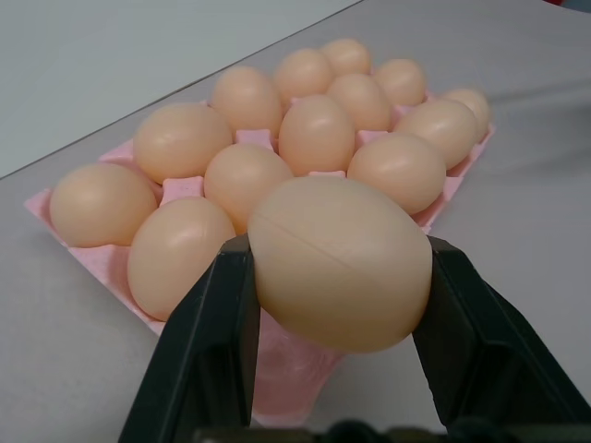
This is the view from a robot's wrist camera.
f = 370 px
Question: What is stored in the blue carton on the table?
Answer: The carton is pink; it holds eggs.

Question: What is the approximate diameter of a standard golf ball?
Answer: About 43 millimetres.

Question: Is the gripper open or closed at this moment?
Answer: The gripper is partly open, with its fingers closed around an egg.

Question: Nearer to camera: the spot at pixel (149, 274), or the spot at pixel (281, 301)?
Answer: the spot at pixel (281, 301)

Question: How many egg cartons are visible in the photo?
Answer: There is one egg carton visible.

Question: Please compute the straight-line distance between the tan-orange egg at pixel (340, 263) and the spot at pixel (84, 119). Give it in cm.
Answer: 22.4 cm

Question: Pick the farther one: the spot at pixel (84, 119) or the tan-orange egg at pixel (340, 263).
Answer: the spot at pixel (84, 119)

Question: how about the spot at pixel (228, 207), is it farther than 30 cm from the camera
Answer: no

